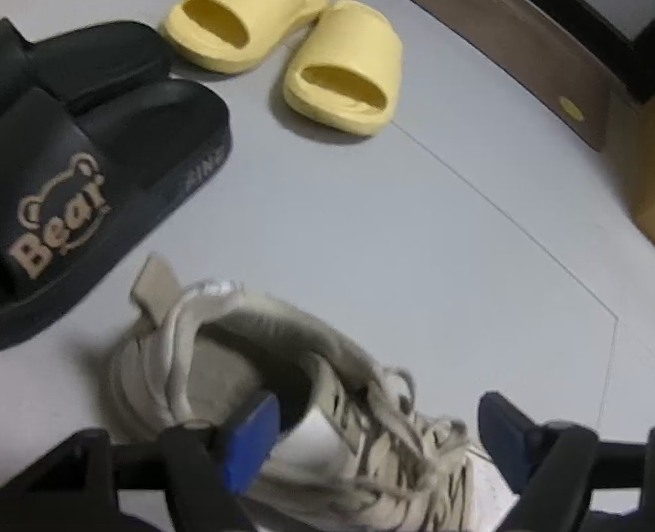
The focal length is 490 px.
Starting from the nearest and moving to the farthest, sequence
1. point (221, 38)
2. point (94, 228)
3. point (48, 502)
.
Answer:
point (48, 502) → point (94, 228) → point (221, 38)

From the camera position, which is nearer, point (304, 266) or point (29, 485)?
point (29, 485)

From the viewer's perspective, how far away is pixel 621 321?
48.2 cm

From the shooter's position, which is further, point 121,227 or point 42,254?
point 121,227

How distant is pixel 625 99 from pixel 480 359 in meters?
0.878

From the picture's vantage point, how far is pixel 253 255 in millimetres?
346

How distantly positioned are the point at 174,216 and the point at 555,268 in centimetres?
38.2

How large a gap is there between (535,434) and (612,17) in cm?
110.1

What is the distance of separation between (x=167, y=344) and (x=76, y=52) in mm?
297

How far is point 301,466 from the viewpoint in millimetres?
176

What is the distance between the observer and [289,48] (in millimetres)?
484

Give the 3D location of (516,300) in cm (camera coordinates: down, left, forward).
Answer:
(3.2, -17.6, 42.7)

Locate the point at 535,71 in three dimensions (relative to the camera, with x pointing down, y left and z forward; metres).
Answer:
(-0.342, -0.351, 0.731)

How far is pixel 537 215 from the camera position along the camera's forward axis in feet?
1.668

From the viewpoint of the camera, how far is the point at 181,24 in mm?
399

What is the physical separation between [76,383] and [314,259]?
0.631 ft

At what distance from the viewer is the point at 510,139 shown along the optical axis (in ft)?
1.866

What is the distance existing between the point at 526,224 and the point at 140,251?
38.9 centimetres

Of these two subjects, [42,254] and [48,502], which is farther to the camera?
[42,254]

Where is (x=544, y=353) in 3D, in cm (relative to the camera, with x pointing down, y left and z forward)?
(8.0, -19.9, 40.8)

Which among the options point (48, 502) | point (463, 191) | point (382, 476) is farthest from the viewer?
point (463, 191)

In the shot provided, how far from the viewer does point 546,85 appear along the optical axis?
2.355 feet

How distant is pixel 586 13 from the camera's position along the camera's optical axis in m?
0.847
